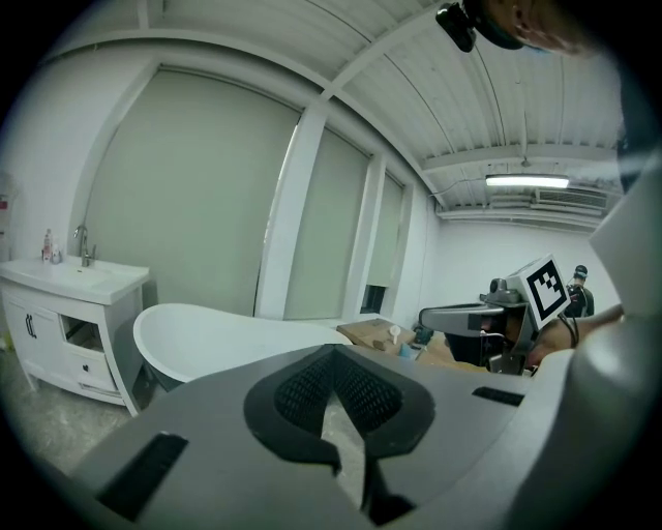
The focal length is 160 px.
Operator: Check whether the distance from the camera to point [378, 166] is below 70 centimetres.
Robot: nope
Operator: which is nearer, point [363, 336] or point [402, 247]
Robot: point [363, 336]
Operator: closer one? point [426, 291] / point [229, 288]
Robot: point [229, 288]
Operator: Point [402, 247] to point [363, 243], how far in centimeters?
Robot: 93 centimetres
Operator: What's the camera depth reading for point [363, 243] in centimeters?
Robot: 181 centimetres
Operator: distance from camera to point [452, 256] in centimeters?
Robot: 295 centimetres
